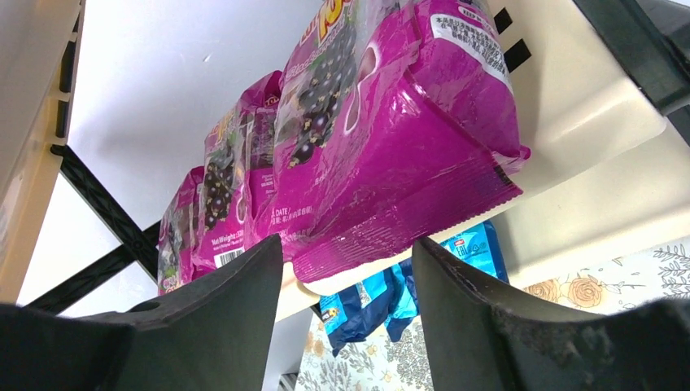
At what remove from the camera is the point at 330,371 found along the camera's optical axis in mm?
584

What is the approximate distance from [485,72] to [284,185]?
113 millimetres

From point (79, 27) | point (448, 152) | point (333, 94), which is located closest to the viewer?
point (448, 152)

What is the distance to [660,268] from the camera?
0.282m

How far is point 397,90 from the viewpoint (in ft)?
0.375

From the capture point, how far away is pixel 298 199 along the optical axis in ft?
0.582

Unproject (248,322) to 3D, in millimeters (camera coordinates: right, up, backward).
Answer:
(-28, -35, -99)

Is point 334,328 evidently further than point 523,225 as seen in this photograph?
Yes

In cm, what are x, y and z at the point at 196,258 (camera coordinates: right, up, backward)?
(-13.6, -5.3, -31.5)

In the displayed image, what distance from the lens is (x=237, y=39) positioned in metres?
0.545

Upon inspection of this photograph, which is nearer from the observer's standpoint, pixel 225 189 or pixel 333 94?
pixel 333 94

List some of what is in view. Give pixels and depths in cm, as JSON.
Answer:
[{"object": "magenta bags", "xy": [391, 155], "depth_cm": 12.7}]

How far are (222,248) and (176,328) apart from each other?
0.243 meters

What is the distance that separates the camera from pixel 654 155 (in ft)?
0.900

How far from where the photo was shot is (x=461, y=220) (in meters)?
0.142

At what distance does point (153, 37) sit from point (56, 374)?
1.820ft

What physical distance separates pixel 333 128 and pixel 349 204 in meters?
0.042

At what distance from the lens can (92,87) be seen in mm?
446
